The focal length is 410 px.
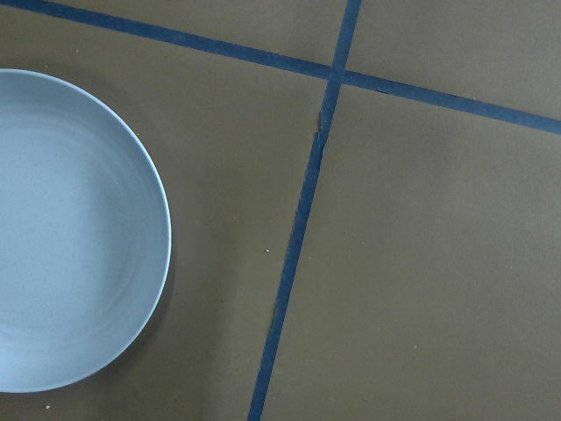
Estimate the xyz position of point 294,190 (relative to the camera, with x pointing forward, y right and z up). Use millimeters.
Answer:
(309, 10, 14)

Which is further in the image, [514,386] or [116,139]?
[514,386]

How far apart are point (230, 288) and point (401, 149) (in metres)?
0.168

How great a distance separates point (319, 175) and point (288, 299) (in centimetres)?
9.8

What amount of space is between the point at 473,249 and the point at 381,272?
0.238 ft

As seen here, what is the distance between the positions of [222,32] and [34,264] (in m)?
0.224

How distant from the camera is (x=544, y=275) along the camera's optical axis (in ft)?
1.024

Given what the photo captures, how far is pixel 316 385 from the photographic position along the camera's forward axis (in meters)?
0.318

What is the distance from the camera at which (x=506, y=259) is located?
31.1 centimetres

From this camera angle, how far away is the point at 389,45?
0.302 m

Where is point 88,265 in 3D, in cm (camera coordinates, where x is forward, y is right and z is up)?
(30.6, -14.6, -4.2)

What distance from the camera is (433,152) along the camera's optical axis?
0.306m

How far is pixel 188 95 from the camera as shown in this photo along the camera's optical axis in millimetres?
305

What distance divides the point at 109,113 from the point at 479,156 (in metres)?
0.274

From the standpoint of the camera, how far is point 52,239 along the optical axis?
305 mm

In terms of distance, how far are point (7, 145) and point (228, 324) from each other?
21.2cm

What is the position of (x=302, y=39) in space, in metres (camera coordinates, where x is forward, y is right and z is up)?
(0.302, 0.016, 0.127)

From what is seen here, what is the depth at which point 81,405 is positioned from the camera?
1.050 ft

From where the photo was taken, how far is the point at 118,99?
0.305 meters

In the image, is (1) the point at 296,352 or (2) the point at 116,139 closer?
(2) the point at 116,139
